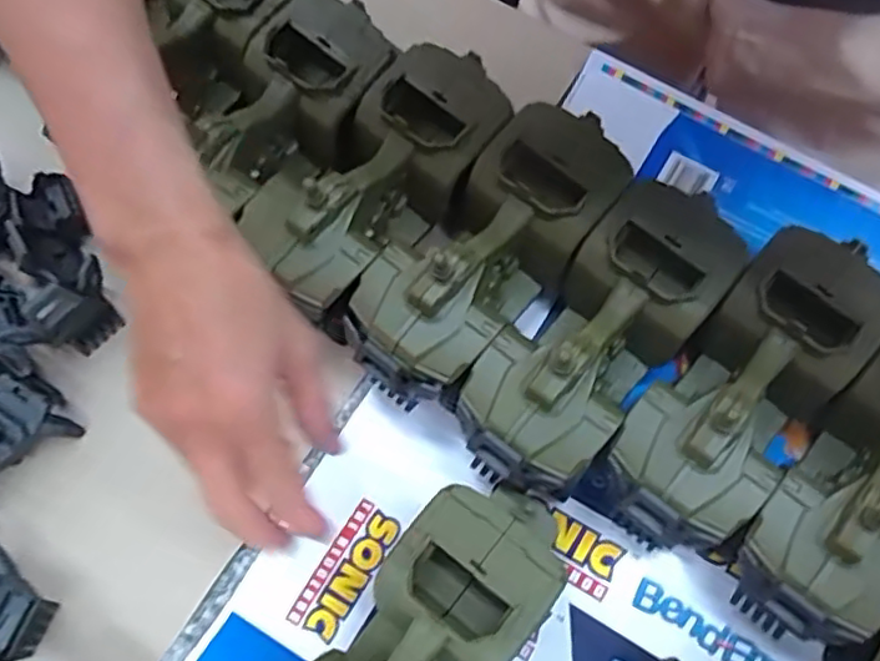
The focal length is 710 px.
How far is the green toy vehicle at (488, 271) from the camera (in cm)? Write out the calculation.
Edges: (599, 123), (370, 366)
Real size ≈ 19.5 cm
Size in the image = √((599 - 370)² + (366 - 123)²) = 334 px
Distance from the camera = focal length · real size / size in the image = 710 · 19.5 / 334 = 41.5 cm
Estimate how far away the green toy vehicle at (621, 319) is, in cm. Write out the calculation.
Edges: (705, 197), (489, 467)
Real size ≈ 19.5 cm
Size in the image = √((705 - 489)² + (467 - 197)²) = 346 px
Distance from the camera = focal length · real size / size in the image = 710 · 19.5 / 346 = 40.0 cm
